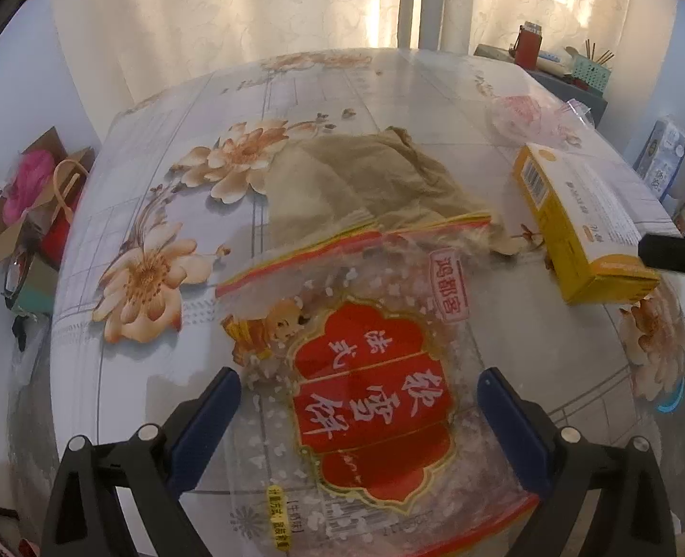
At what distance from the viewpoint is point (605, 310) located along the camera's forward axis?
12.3 centimetres

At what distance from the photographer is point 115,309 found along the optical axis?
13.9 centimetres

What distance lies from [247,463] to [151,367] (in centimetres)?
6.9

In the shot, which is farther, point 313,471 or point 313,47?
point 313,47

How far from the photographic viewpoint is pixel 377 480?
8.9 cm

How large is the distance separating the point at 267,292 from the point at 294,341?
26 millimetres

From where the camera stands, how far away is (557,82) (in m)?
0.65

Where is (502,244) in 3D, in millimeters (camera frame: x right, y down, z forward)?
(92, -21, 151)

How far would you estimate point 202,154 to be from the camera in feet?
0.71

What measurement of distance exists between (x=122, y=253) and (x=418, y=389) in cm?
20.1

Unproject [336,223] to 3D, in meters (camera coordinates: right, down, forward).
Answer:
(-0.003, -0.025, 0.131)

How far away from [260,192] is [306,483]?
167 millimetres

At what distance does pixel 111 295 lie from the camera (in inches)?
5.68

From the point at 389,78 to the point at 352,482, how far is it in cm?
38.4

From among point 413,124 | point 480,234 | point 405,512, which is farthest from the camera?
point 413,124

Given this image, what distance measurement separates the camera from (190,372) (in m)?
0.12

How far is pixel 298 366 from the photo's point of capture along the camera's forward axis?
107 millimetres

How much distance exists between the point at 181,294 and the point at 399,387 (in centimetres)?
12.0

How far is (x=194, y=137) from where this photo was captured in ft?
0.79

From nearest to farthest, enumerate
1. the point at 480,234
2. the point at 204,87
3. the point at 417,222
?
1. the point at 480,234
2. the point at 417,222
3. the point at 204,87

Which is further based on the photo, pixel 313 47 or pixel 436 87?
pixel 313 47

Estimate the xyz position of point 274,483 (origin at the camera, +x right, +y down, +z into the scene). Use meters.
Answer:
(-0.028, 0.080, 0.093)

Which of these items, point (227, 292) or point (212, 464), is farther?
point (227, 292)
